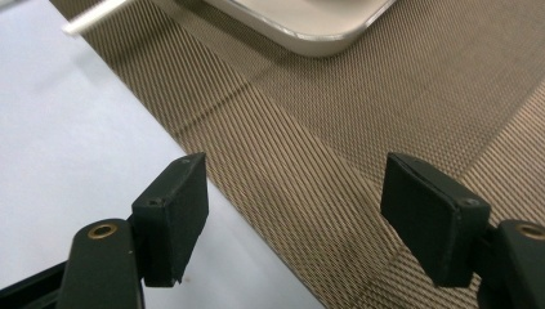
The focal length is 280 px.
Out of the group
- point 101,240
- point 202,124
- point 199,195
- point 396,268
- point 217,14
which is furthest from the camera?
point 217,14

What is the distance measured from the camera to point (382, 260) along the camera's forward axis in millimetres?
110

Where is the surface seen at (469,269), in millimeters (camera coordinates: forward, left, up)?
(67, -47, -28)

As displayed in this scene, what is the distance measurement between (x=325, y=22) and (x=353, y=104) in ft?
0.19

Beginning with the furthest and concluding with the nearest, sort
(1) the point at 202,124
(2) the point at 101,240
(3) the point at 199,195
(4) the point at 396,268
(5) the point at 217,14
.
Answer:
(5) the point at 217,14
(1) the point at 202,124
(4) the point at 396,268
(3) the point at 199,195
(2) the point at 101,240

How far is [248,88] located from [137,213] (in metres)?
0.10

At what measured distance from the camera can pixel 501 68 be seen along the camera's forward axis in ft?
0.50

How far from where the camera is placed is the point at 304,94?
147mm

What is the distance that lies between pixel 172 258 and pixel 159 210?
0.041 feet

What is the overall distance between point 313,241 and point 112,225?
76 millimetres

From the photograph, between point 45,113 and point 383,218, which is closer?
point 383,218

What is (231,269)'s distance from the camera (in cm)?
11.0

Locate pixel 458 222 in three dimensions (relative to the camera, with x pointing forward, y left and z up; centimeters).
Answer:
(6.4, -4.3, -1.6)

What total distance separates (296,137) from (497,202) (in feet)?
0.30

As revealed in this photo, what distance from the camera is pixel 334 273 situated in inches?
4.27

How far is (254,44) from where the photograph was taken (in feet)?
0.54

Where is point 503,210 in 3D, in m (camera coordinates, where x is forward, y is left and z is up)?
(0.118, -0.098, -0.024)

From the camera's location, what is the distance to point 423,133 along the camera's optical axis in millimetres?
135

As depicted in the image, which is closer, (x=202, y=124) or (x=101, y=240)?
(x=101, y=240)

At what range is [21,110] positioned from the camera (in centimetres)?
15.0

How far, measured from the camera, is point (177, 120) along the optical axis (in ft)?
0.47

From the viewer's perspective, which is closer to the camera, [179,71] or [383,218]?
[383,218]

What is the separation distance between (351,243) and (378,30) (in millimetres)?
128
